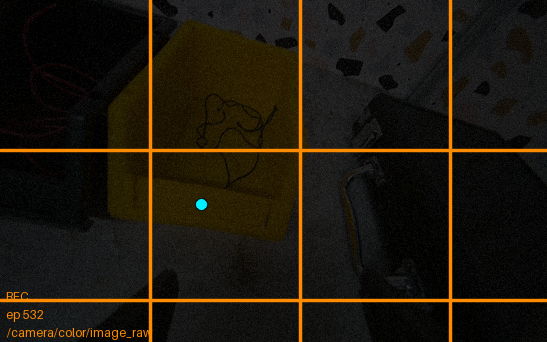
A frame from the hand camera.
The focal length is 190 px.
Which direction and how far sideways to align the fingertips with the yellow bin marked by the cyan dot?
47 millimeters left.

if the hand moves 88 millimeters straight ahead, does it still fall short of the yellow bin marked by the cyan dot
No.

